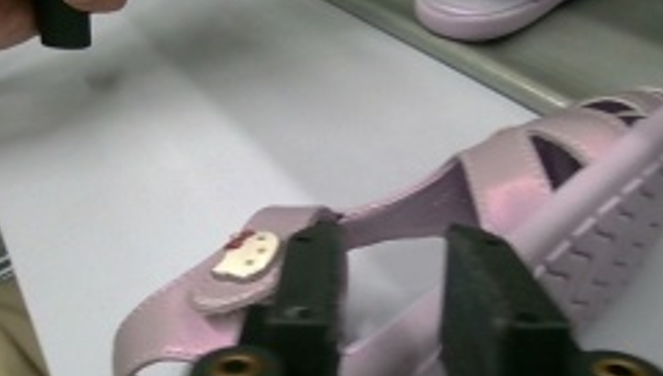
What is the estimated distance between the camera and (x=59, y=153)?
0.30 m

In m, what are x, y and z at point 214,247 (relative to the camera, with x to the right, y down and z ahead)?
(-0.045, 0.023, 0.231)

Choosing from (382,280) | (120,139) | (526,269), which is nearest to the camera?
(526,269)

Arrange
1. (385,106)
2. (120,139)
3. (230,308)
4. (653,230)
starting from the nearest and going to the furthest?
(230,308)
(653,230)
(385,106)
(120,139)

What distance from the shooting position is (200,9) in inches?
15.59

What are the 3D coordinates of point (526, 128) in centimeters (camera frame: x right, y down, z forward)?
(4.7, -1.4, 14.6)

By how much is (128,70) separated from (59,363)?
0.20 m

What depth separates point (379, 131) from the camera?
0.27 meters

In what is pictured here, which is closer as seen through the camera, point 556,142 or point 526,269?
point 526,269

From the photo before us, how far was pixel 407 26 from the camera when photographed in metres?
0.31

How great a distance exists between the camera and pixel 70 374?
7.84 inches

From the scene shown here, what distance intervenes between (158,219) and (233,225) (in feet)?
0.12

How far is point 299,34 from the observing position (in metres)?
0.35

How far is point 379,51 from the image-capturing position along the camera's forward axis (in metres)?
0.32

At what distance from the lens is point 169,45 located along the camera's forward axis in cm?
36.7

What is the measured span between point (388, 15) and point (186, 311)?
23.8 centimetres

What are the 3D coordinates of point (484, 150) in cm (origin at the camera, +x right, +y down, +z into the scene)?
(3.7, -0.9, 14.4)

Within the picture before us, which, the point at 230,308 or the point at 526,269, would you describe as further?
the point at 230,308

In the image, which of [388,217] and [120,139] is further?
[120,139]

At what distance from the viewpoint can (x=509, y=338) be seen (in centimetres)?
7.0

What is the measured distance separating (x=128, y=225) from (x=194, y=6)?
200 mm

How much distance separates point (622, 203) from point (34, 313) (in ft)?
0.67

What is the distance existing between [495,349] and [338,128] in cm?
20.7
